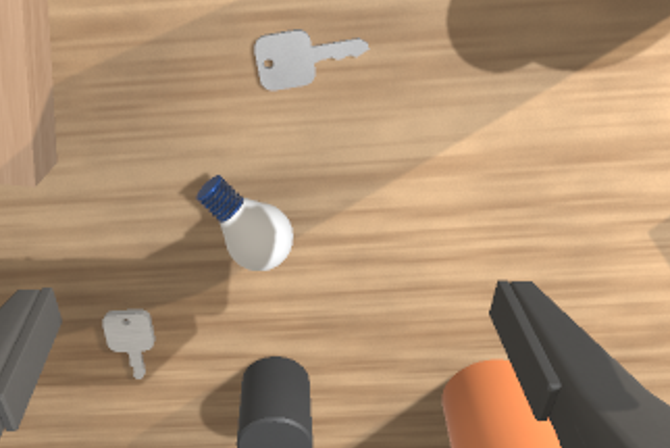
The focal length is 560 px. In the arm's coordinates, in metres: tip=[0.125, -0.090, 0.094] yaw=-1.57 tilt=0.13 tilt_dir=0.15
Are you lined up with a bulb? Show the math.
Bulb: pixel (248, 226)
Where the gripper would land: (279, 110)
Gap right in the picture ≈ -0.012 m
Gap up in the picture ≈ -0.039 m
Picture right, in the arm's axes = (cos(yaw), sin(yaw)) = (cos(-1.57), sin(-1.57)) = (0.001, -1.000)
Picture up, in the arm's axes = (-sin(yaw), cos(yaw)) = (1.000, 0.001)
Move = gap right × picture right + gap up × picture up = -0.012 × (0.001, -1.000) + (-0.039) × (1.000, 0.001) = (-0.039, 0.012) m
New position = tip + move = (0.125, -0.090) + (-0.039, 0.012) = (0.086, -0.078) m
Distance to move = √((-0.039)² + 0.012²) = 0.041 m
Lined up (within 0.02 m)? 0.041 ≥ 0.02, so no
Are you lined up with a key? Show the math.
Key: pixel (298, 57)
Where the gripper would land: (279, 110)
Gap right in the picture ≈ 0.008 m
Gap up in the picture ≈ 0.023 m
Picture right, in the arm's axes = (cos(yaw), sin(yaw)) = (cos(-1.57), sin(-1.57)) = (0.001, -1.000)
Picture up, in the arm's axes = (-sin(yaw), cos(yaw)) = (1.000, 0.001)
Move = gap right × picture right + gap up × picture up = 0.008 × (0.001, -1.000) + 0.023 × (1.000, 0.001) = (0.023, -0.008) m
New position = tip + move = (0.125, -0.090) + (0.023, -0.008) = (0.148, -0.098) m
Distance to move = √(0.023² + (-0.008)²) = 0.024 m
Lined up (within 0.02 m)? 0.024 ≥ 0.02, so no
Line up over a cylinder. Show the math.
Cylinder: pixel (275, 415)
Where the gripper would land: (279, 110)
Gap right in the picture ≈ -0.002 m
Gap up in the picture ≈ -0.128 m
Picture right, in the arm's axes = (cos(yaw), sin(yaw)) = (cos(-1.57), sin(-1.57)) = (0.001, -1.000)
Picture up, in the arm's axes = (-sin(yaw), cos(yaw)) = (1.000, 0.001)
Move = gap right × picture right + gap up × picture up = -0.002 × (0.001, -1.000) + (-0.128) × (1.000, 0.001) = (-0.128, 0.002) m
New position = tip + move = (0.125, -0.090) + (-0.128, 0.002) = (-0.003, -0.088) m
Distance to move = √((-0.128)² + 0.002²) = 0.128 m
Lined up already (within 0.02 m)? 0.128 ≥ 0.02, so no
